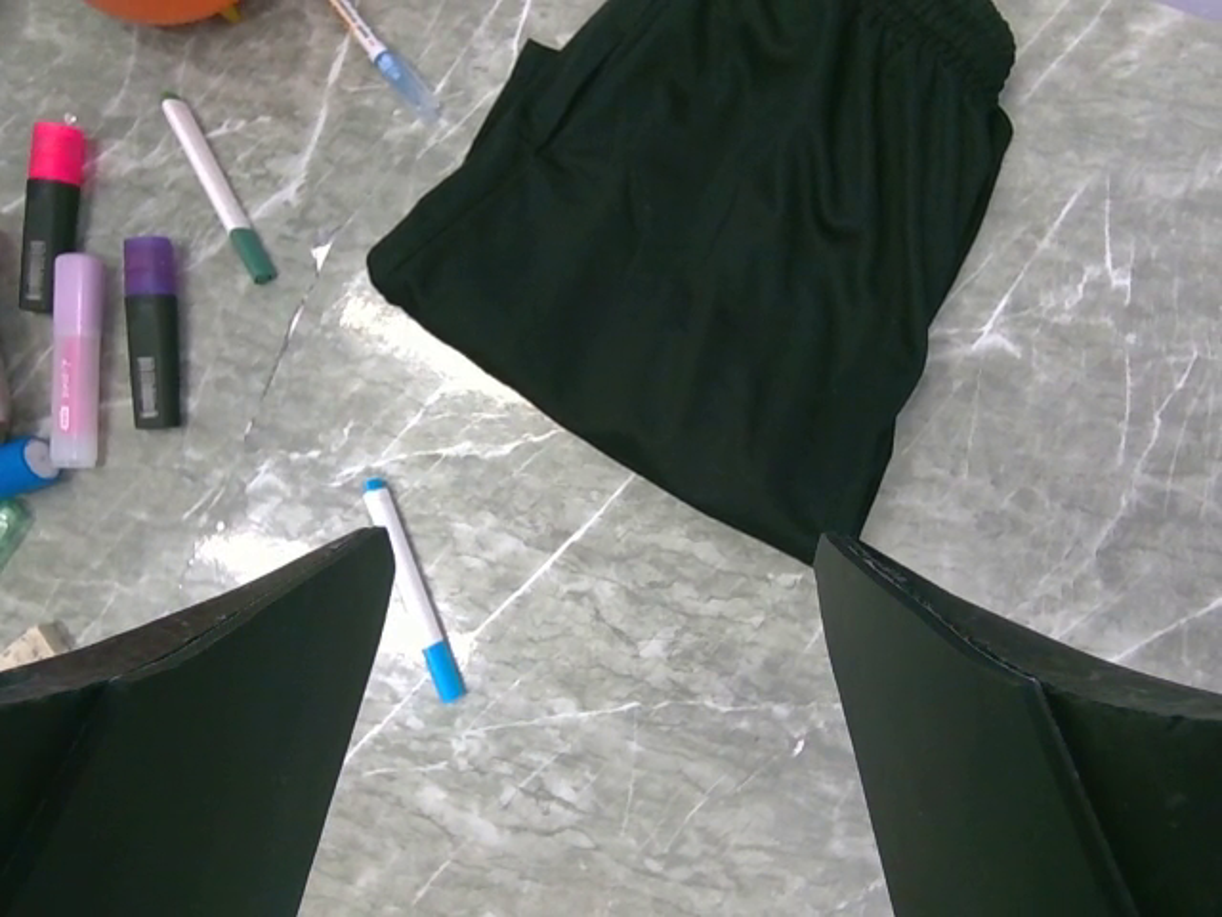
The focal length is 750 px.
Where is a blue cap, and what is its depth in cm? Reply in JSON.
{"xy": [447, 679], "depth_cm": 38.8}
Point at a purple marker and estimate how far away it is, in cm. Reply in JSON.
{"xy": [149, 277], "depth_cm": 40.5}
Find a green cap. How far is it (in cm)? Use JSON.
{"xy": [249, 247], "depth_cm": 41.0}
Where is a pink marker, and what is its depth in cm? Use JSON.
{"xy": [79, 272], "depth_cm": 40.7}
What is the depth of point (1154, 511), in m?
0.369
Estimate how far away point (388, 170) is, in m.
0.414
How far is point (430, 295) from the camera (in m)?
0.377
